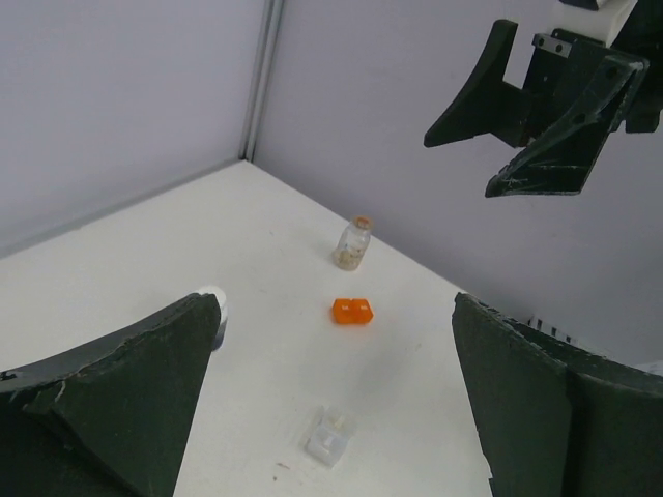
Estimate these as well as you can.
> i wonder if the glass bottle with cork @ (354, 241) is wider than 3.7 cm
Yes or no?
Yes.
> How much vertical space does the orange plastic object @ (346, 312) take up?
2.6 cm.
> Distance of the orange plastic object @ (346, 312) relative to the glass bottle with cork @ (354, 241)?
13.4 cm.
